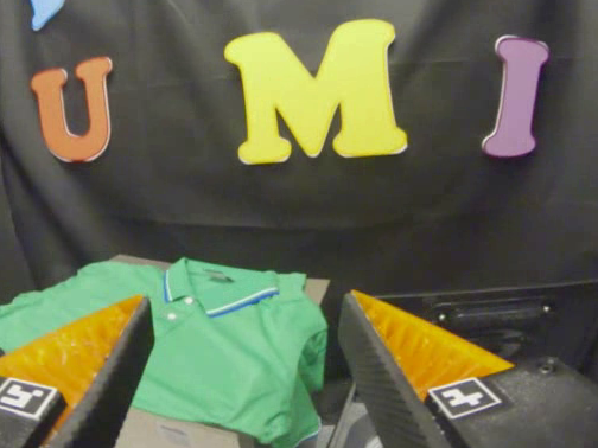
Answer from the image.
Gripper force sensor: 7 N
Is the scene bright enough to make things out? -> Yes, the scene is lit well enough to make things out clearly, though the picture is slightly soft.
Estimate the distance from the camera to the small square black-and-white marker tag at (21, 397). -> about 6.1 centimetres
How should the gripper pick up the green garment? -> Pinch a fold of the fabric gently and lift it slowly so that it doesn't snag or drag the box beneath it.
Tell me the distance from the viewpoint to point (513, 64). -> about 63.3 centimetres
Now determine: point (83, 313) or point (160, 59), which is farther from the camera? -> point (160, 59)
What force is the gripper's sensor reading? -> The gripper's force sensor reads 7 N.
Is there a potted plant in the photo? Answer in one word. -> No
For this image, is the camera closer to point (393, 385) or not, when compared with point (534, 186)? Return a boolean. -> true
